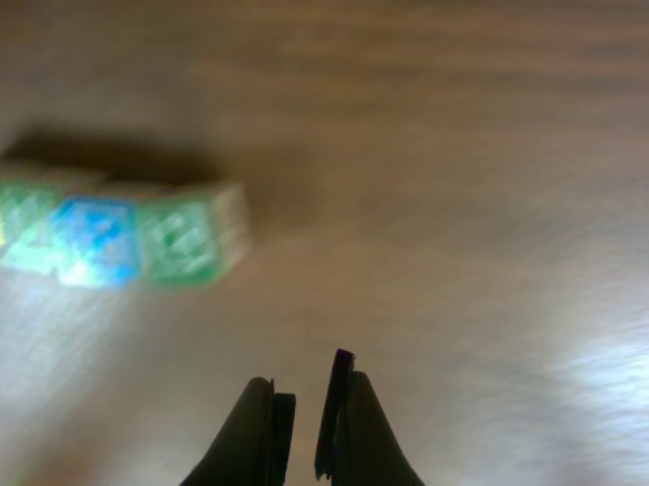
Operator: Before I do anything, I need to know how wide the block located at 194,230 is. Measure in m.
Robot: ~0.044 m
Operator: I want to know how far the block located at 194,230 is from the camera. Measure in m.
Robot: ~0.153 m
